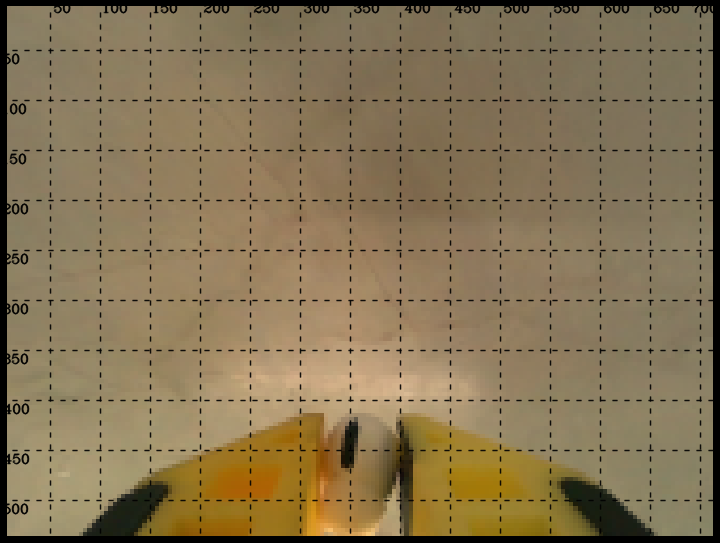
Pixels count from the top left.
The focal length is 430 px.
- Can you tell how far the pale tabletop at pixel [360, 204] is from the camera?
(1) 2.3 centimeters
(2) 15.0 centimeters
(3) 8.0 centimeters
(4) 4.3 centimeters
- (2) 15.0 centimeters
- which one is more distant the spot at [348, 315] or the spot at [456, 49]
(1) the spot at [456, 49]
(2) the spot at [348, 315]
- (2) the spot at [348, 315]
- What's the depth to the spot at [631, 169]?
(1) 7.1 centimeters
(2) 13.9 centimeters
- (2) 13.9 centimeters
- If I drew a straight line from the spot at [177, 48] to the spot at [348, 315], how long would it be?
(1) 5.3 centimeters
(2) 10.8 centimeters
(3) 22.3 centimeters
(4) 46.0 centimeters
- (2) 10.8 centimeters
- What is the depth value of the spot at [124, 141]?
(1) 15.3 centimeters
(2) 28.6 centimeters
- (1) 15.3 centimeters
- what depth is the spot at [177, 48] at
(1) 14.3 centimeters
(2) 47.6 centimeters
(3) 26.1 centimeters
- (1) 14.3 centimeters
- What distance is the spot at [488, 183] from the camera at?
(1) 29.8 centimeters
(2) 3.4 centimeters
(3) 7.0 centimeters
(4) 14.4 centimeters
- (4) 14.4 centimeters
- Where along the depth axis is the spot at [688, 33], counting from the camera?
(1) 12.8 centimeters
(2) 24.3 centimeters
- (1) 12.8 centimeters
